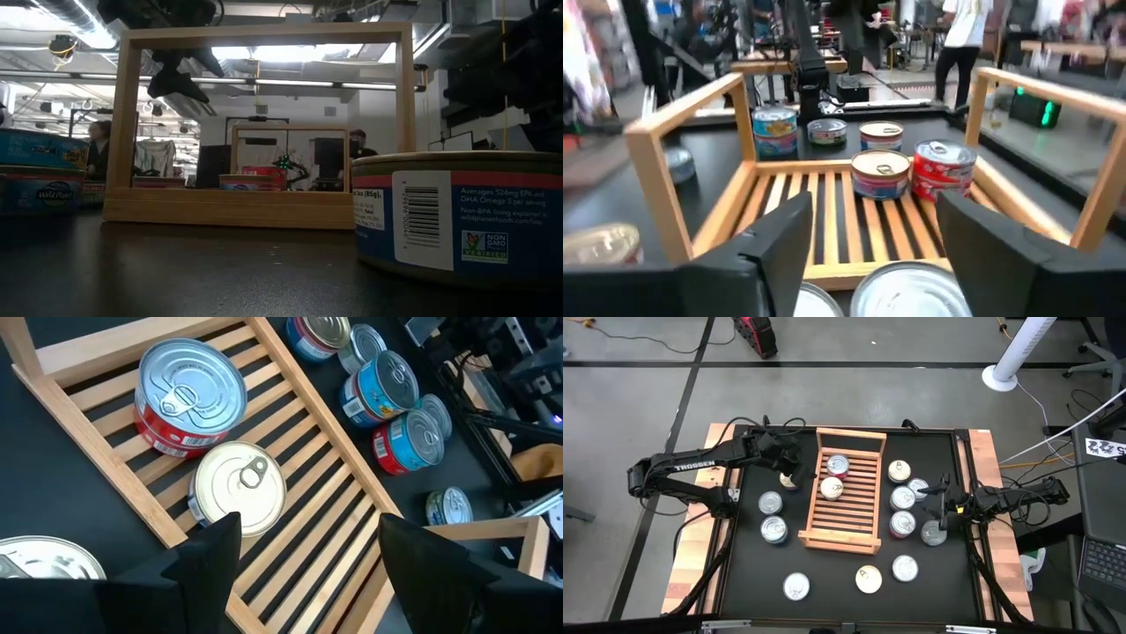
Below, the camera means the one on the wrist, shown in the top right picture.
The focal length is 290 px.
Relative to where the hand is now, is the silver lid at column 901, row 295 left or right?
Right.
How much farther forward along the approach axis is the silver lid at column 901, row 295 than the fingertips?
About 2.1 inches, forward only.
